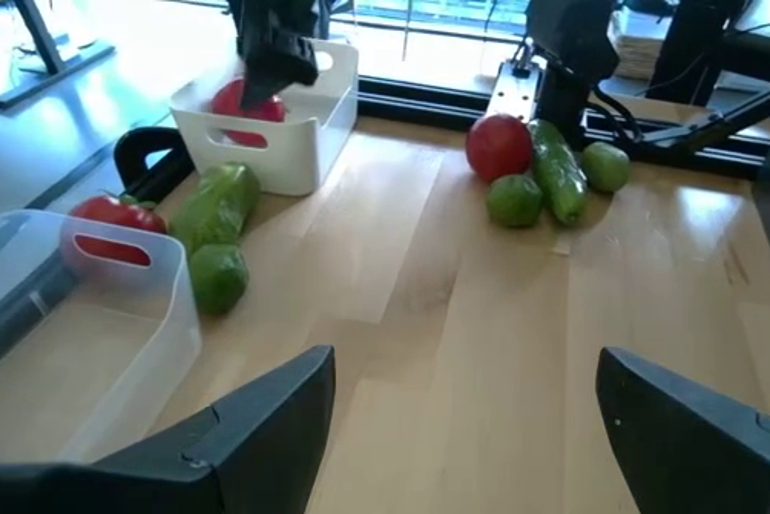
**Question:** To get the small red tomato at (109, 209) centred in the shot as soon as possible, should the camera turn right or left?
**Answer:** left

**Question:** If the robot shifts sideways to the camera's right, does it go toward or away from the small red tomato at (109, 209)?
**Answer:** away from

